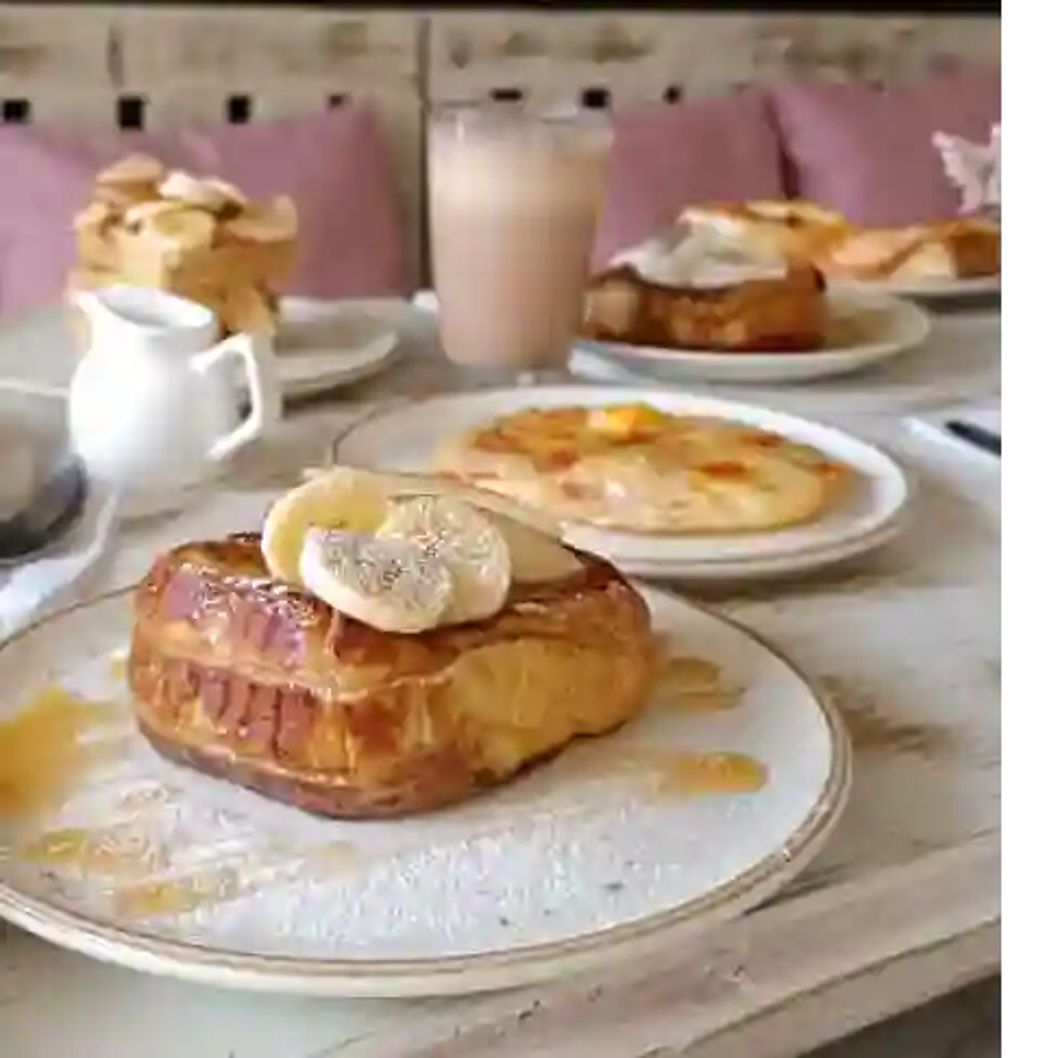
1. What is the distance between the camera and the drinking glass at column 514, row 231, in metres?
1.48
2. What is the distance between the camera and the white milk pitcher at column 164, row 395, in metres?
1.27
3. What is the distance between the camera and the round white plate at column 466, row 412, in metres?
1.37
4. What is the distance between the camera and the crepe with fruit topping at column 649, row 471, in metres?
1.23
